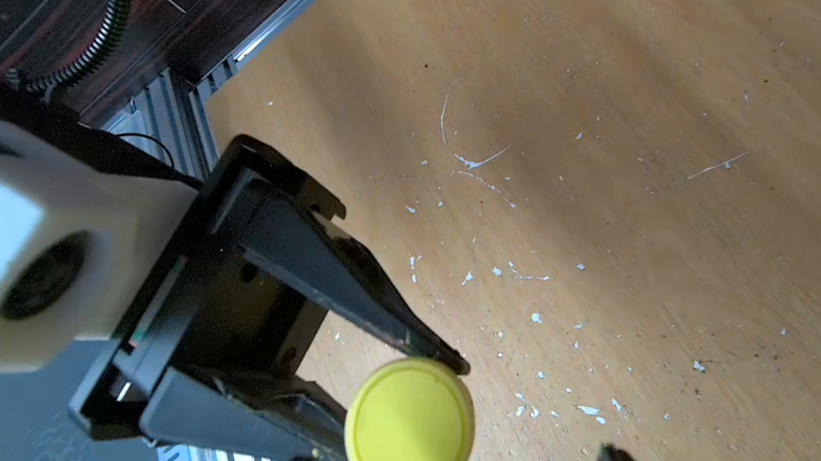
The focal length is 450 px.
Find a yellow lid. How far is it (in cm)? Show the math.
Pixel: (412, 407)
Edges: (346, 421), (472, 439)
Apparent size = √((472 - 346)² + (439 - 421)²) = 127 px
Real size ≈ 3.3 cm
Depth = focal length × real size / apparent size = 450 × 3.3 / 127 = 11.7 cm
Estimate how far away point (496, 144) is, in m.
0.422
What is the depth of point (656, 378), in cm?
32.3
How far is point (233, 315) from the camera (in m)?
0.153
